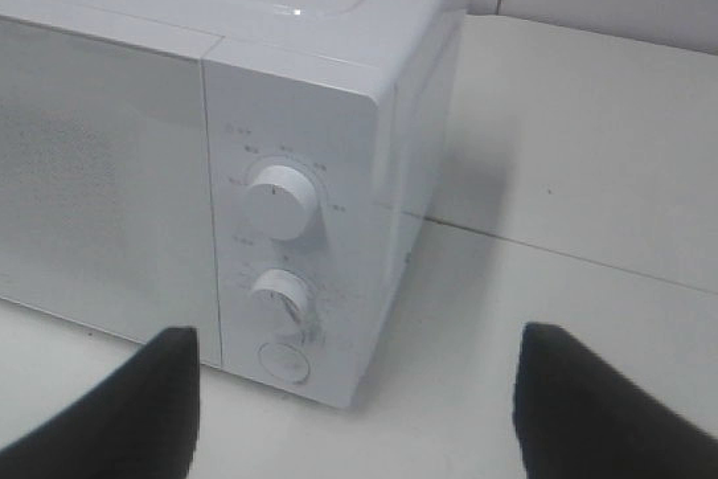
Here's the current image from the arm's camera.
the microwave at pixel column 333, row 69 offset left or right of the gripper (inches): 0.3 left
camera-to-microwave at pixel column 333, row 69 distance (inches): 13.0
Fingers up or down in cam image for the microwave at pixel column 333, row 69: up
